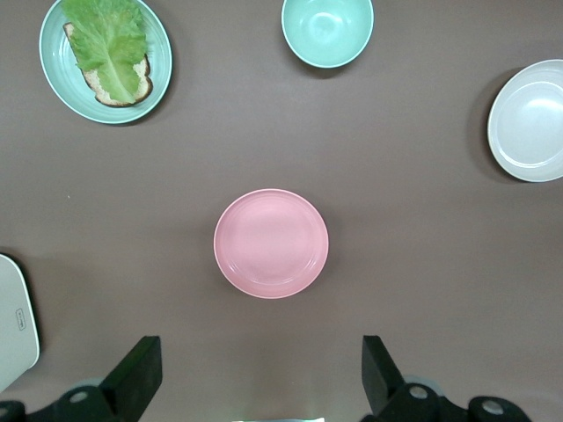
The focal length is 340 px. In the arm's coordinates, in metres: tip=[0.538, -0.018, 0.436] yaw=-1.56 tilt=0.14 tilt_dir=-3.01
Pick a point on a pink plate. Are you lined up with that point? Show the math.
Pink plate: pixel (270, 242)
Spot straight below the gripper: (273, 193)
Error right in the picture ≈ -0.008 m
Error up in the picture ≈ -0.088 m
Picture right, in the arm's axes = (cos(yaw), sin(yaw)) = (cos(-1.56), sin(-1.56)) = (0.011, -1.000)
Picture up, in the arm's axes = (-sin(yaw), cos(yaw)) = (1.000, 0.011)
Move = error right × picture right + error up × picture up = -0.008 × (0.011, -1.000) + (-0.088) × (1.000, 0.011) = (-0.088, 0.007) m
New position = tip + move = (0.538, -0.018) + (-0.088, 0.007) = (0.450, -0.011) m
Length of the move = √((-0.088)² + 0.007²) = 0.088 m
Lined up (within 0.02 m)? 0.088 ≥ 0.02, so no
